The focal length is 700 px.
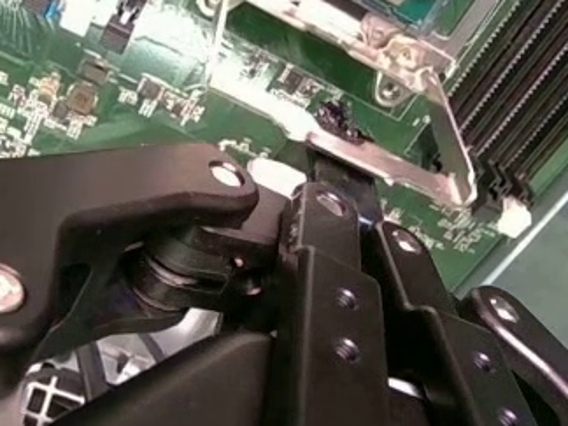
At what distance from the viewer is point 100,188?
0.309 feet

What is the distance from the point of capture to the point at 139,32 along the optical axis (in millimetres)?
188

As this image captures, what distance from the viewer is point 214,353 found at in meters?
0.08

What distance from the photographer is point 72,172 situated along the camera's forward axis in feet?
0.31

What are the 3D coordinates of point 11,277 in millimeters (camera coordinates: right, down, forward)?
(-29, 7, 72)

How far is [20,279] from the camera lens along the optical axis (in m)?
0.07

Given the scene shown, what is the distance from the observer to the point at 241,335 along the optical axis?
89 millimetres

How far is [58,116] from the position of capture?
0.658ft

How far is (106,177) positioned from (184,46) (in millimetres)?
102

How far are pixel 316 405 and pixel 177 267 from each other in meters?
0.04

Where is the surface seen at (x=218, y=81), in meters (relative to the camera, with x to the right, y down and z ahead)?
(-0.018, -0.037, 0.192)

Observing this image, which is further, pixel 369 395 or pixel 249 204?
pixel 249 204

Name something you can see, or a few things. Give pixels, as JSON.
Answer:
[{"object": "cpu cover", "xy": [393, 162]}]

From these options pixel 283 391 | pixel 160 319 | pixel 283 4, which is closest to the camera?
pixel 283 391

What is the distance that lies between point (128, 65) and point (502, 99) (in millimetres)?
106

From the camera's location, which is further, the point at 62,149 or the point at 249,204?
the point at 62,149

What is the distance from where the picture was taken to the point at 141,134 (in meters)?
0.21

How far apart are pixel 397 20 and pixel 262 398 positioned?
130 millimetres
